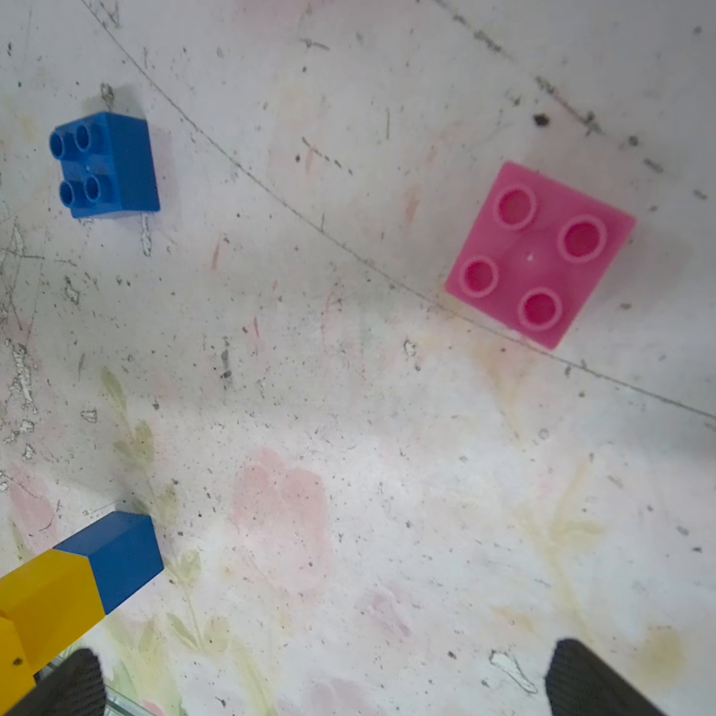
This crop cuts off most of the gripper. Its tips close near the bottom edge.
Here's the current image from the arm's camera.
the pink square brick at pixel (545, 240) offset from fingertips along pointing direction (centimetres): 5.3
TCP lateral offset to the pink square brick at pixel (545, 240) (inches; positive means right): 2.1
